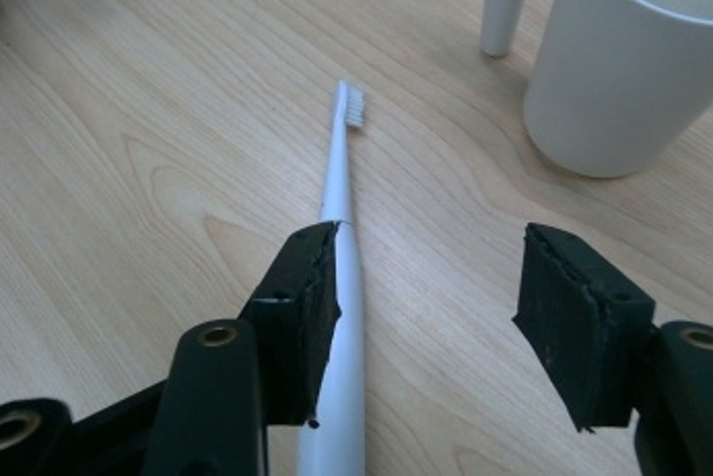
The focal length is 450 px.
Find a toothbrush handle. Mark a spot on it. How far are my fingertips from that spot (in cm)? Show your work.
Where the fingertips would meet: pixel (426, 254), depth ≈ 11.2 cm
Toothbrush handle: pixel (495, 42), depth ≈ 23.0 cm
Ahead = object depth - fingertip depth = 23.0 - 11.2 = 11.8 cm
Right of the fingertips ≈ 4.5 cm
Down from the fingertips ≈ -10.2 cm
Distance = √(ahead² + right² + down²) = √(11.8² + 4.5² + (-10.2)²) = 16.2 cm
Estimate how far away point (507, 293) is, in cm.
19.5
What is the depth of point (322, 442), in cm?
16.0
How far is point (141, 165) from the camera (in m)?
0.231
